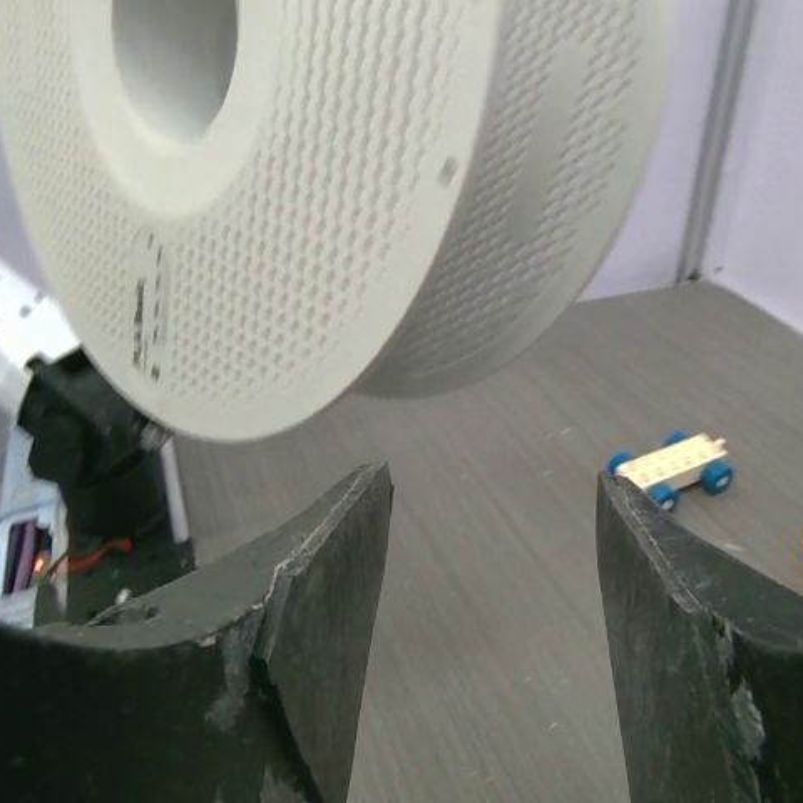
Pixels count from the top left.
Which way should I jog the tool to line it up with the white perforated spool at pixel 241,134, left or right?
A) right B) left
B) left
What's the remaining forward stroke to the white perforated spool at pixel 241,134?
A) 13 cm B) 6 cm
B) 6 cm
